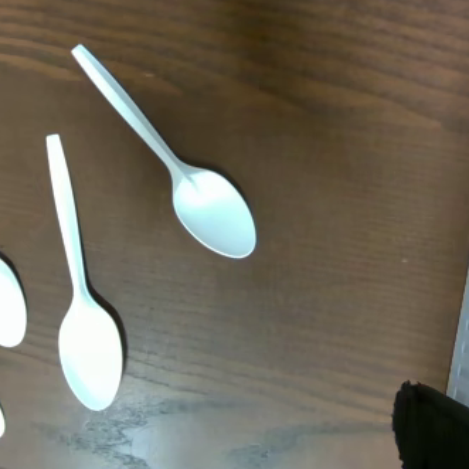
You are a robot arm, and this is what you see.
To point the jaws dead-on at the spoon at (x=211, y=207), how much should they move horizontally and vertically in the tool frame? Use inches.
It's 0.9in to the right and 1.1in down.
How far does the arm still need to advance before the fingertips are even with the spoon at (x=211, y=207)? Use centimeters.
18.6cm or so.
